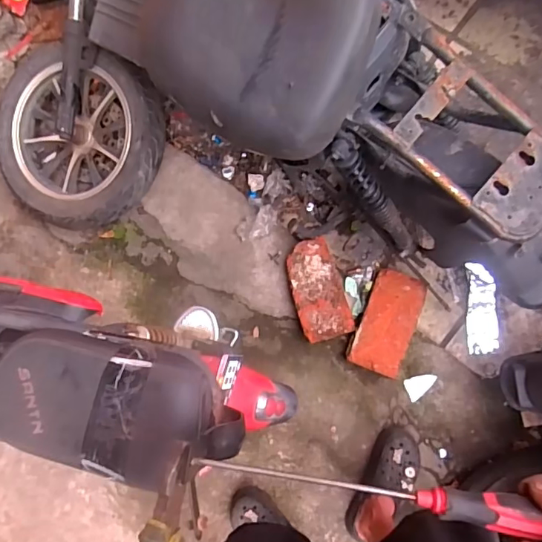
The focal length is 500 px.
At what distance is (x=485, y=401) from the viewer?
122.5 centimetres

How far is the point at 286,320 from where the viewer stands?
1262 millimetres

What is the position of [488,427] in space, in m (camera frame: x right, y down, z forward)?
(0.534, 0.384, 1.221)

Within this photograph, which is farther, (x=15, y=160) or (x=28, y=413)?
(x=15, y=160)

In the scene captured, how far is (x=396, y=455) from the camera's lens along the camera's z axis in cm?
113.6

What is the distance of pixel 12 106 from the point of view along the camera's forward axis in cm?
128.9

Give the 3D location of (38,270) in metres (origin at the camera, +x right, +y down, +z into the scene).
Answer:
(-0.628, -0.001, 1.339)

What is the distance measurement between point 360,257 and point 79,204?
70.4 cm

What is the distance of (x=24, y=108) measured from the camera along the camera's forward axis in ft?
4.275

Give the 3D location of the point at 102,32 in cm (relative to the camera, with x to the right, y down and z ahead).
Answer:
(-37.2, -52.5, 109.3)

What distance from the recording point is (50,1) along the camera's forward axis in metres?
1.557

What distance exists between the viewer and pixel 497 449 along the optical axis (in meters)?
1.216

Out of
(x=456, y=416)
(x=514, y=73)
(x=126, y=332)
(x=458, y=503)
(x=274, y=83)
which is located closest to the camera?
(x=458, y=503)

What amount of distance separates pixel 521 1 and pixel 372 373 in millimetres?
1129

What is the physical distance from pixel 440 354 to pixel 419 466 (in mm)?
275

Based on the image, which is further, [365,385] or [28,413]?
[365,385]

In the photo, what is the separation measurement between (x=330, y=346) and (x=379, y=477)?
0.314 metres

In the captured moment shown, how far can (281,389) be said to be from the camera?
90.2cm

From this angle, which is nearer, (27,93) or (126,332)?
(126,332)

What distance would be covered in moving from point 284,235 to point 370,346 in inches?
14.42

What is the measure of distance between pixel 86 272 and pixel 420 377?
911mm

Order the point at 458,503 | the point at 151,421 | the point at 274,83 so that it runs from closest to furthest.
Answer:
1. the point at 458,503
2. the point at 151,421
3. the point at 274,83

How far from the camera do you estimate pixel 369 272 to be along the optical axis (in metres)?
1.292
